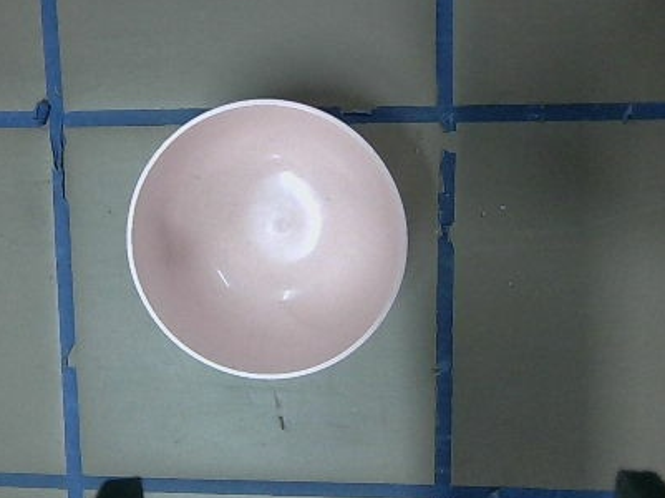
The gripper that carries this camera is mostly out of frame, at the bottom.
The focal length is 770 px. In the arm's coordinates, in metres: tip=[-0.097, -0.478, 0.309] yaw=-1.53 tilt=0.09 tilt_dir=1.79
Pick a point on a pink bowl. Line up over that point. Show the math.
Pink bowl: pixel (267, 224)
Going straight down, the gripper lands at: (378, 265)
Error right in the image ≈ -0.067 m
Error up in the image ≈ 0.018 m
Image right, in the arm's axes = (cos(yaw), sin(yaw)) = (cos(-1.53), sin(-1.53)) = (0.041, -0.999)
Image up, in the arm's axes = (-sin(yaw), cos(yaw)) = (0.999, 0.041)
Move = error right × image right + error up × image up = -0.067 × (0.041, -0.999) + 0.018 × (0.999, 0.041) = (0.015, 0.068) m
New position = tip + move = (-0.097, -0.478) + (0.015, 0.068) = (-0.082, -0.410) m
Distance to move = √(0.015² + 0.068²) = 0.070 m
Lined up before the move (within 0.02 m)? 0.070 ≥ 0.02, so no
